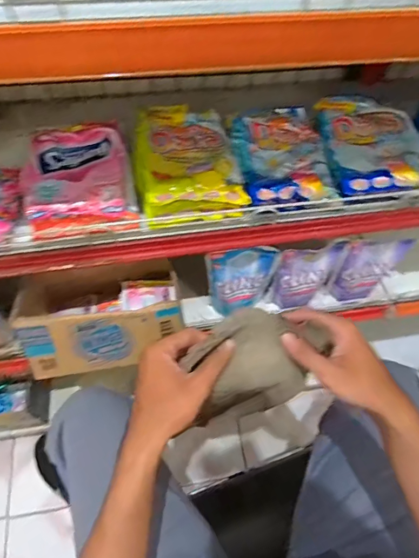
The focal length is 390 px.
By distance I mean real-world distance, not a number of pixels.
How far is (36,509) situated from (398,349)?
1.348 meters

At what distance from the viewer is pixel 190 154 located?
1.973ft

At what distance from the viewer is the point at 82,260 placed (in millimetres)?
578

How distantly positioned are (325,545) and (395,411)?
280mm

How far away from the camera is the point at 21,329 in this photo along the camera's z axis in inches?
22.83

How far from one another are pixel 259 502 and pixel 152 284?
0.445 meters

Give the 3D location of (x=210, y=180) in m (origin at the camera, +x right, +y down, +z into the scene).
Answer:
(0.002, -0.141, 0.559)

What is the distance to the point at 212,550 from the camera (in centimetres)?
50.6

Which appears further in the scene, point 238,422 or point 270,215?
point 238,422

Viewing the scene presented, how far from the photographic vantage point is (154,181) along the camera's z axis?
54.2 centimetres

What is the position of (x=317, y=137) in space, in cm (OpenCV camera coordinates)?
(17.4, -22.9, 63.0)

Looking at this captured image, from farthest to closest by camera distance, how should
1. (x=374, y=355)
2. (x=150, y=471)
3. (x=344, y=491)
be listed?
(x=344, y=491)
(x=374, y=355)
(x=150, y=471)

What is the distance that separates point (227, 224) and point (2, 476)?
0.895 metres

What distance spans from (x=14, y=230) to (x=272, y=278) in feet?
1.414

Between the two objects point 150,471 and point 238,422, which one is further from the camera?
point 238,422

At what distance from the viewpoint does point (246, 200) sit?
56.0 cm

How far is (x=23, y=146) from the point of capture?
64.5cm

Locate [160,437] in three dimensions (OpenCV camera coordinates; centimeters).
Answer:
(-4.6, 14.9, 37.0)

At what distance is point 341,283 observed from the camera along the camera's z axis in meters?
0.765

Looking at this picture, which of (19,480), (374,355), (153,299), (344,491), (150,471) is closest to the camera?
(150,471)

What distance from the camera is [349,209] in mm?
612

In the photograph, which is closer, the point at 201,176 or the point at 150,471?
the point at 150,471

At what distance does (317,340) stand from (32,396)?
76.5cm
